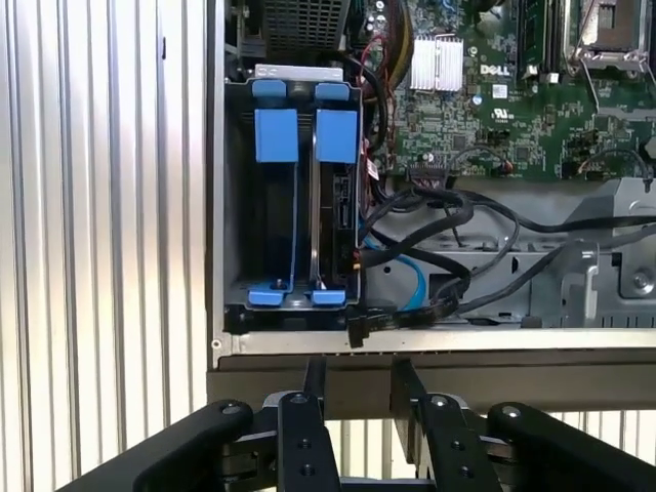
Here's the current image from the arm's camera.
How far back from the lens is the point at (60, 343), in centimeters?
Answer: 34.4 cm.
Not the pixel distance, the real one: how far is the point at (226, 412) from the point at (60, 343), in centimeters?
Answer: 31.4 cm.
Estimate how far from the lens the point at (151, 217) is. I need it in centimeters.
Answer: 35.0 cm.
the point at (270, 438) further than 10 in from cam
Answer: No.
